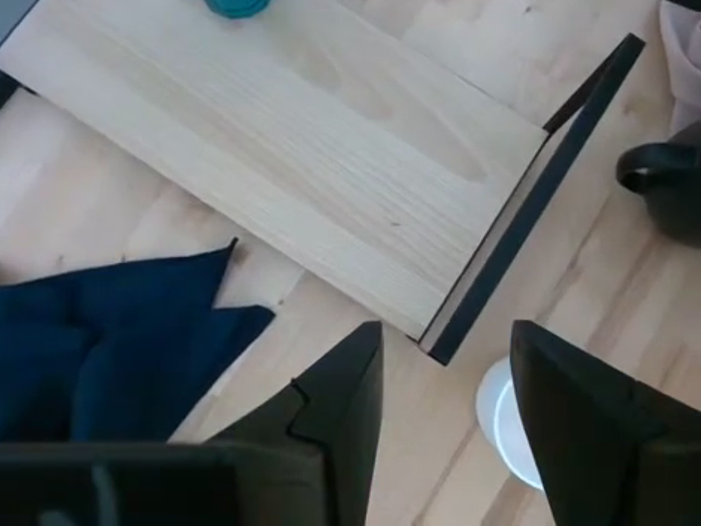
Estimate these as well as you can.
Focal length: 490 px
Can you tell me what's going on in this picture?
A dark two-fingered gripper hovers over a wooden surface holding a dark-edged wooden stand, a navy cloth, a white round dish and a dark item with a handle.
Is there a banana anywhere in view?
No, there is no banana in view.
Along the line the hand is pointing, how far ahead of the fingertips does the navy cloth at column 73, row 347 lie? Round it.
22 cm
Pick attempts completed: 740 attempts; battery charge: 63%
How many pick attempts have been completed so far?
740 attempts
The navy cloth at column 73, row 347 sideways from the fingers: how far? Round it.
Left by 27 cm
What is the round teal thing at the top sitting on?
The round teal thing is on the pale wooden board with dark-edged ends.
